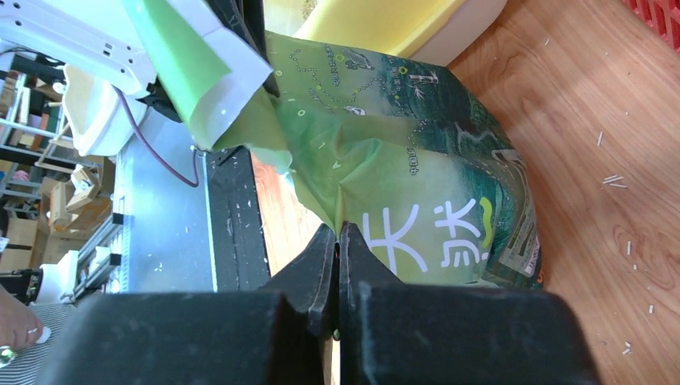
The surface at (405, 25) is 98 mm above the tabletop.
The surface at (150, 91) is 150 mm above the tabletop.
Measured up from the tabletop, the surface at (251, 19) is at 217 mm.
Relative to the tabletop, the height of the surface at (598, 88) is 0 mm.
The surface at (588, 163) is 0 mm above the tabletop.
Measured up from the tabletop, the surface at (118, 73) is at 194 mm.
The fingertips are 196 mm off the tabletop.
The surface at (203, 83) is 257 mm above the tabletop.
